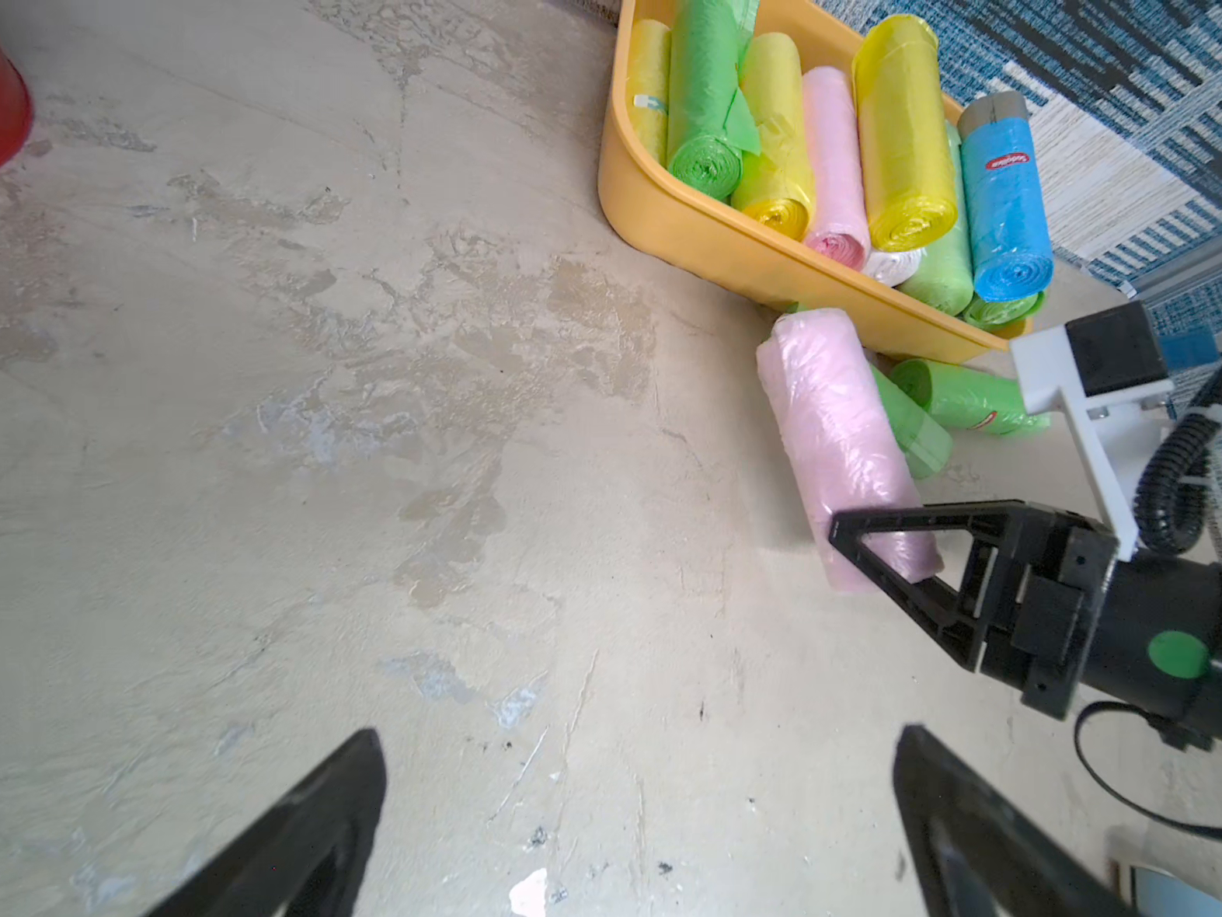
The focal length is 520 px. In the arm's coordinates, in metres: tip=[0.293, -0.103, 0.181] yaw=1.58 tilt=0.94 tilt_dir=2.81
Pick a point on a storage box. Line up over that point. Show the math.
Storage box: pixel (698, 234)
Spot straight below the gripper: (490, 712)
Gap right in the image ≈ 0.083 m
Gap up in the image ≈ 0.238 m
Image right, in the arm's axes = (cos(yaw), sin(yaw)) = (cos(1.58), sin(1.58)) = (-0.009, 1.000)
Image up, in the arm's axes = (-sin(yaw), cos(yaw)) = (-1.000, -0.009)
Move = gap right × image right + gap up × image up = 0.083 × (-0.009, 1.000) + 0.238 × (-1.000, -0.009) = (-0.239, 0.081) m
New position = tip + move = (0.293, -0.103) + (-0.239, 0.081) = (0.054, -0.022) m
Distance to move = √((-0.239)² + 0.081²) = 0.252 m
Lined up already (within 0.02 m)? 0.252 ≥ 0.02, so no
